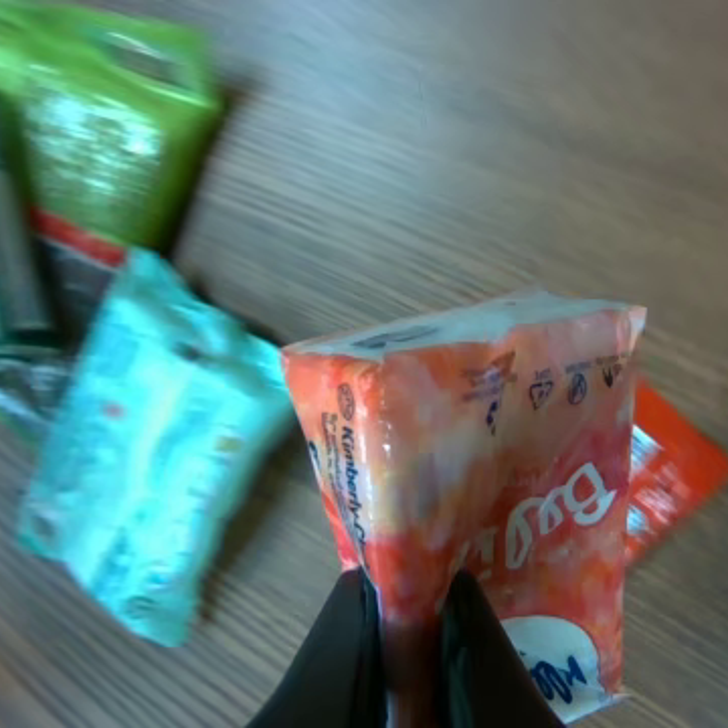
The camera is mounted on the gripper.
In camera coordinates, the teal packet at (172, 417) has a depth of 0.209 m.
